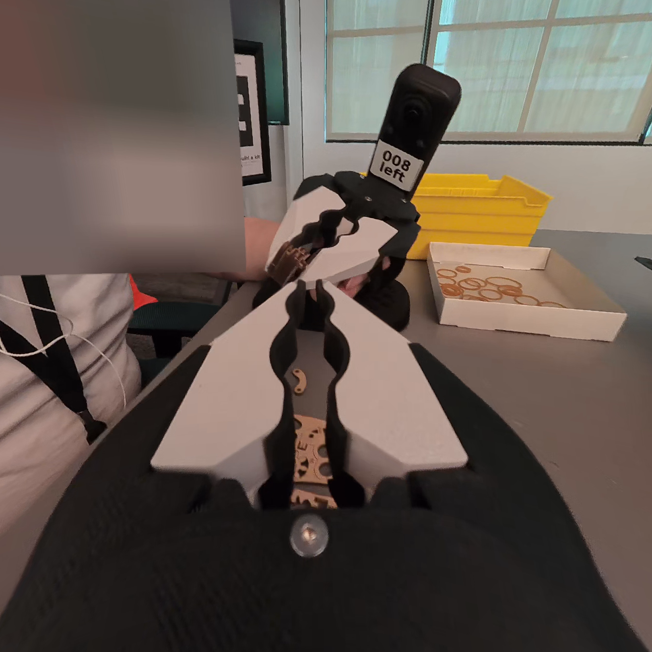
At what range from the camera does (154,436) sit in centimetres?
6.9

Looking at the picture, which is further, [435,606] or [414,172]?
[414,172]

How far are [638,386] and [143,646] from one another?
0.381 meters

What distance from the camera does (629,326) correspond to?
0.367m

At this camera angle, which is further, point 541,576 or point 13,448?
point 13,448

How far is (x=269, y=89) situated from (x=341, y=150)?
5.102 ft

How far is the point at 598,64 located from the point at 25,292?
3291 mm

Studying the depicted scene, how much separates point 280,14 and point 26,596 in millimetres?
1554

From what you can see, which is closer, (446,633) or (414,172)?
(446,633)

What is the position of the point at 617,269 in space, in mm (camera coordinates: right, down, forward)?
(430, -87, 494)

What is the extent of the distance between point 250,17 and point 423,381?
153.2 centimetres

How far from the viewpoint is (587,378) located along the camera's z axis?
29.8cm

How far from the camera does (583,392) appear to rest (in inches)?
11.18

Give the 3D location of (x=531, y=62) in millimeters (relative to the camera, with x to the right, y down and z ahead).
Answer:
(1411, -1827, 2191)

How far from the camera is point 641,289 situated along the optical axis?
442mm

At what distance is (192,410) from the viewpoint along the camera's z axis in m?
0.075

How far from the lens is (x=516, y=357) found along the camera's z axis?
0.320m

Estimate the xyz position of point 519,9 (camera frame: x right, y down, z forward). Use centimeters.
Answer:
(126.4, -209.3, 206.3)

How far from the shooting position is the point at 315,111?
2506 millimetres

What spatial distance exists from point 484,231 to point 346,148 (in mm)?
2516

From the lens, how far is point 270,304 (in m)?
0.113
